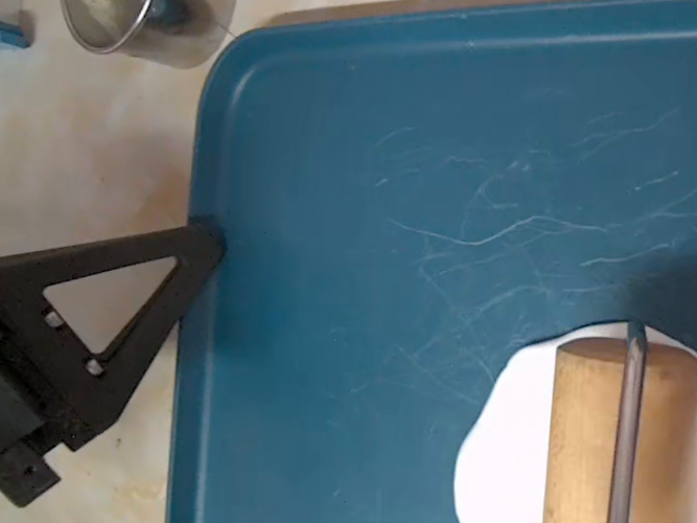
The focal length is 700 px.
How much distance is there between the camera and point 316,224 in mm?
303

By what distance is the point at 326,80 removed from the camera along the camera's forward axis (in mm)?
303

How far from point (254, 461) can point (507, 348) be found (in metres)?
0.134

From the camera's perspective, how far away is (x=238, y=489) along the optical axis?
328mm

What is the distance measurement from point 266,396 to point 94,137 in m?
0.178

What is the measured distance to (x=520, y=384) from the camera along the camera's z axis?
0.741 feet

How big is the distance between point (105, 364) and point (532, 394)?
0.561 ft

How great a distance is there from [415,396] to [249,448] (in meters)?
0.093

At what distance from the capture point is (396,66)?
0.276 metres

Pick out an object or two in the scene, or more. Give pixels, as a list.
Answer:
- pale wooden roller [582,461]

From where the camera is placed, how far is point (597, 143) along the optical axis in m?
0.214

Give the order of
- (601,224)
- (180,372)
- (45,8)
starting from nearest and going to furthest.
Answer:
(601,224) < (180,372) < (45,8)

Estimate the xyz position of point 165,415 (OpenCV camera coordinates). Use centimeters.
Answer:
(-7.8, 6.7, 37.4)

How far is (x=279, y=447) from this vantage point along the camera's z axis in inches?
12.25

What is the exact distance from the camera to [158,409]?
1.237 feet

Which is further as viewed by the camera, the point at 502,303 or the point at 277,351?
the point at 277,351

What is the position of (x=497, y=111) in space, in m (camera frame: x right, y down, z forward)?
(0.052, -0.049, 0.242)

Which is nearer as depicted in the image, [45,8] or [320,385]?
[320,385]
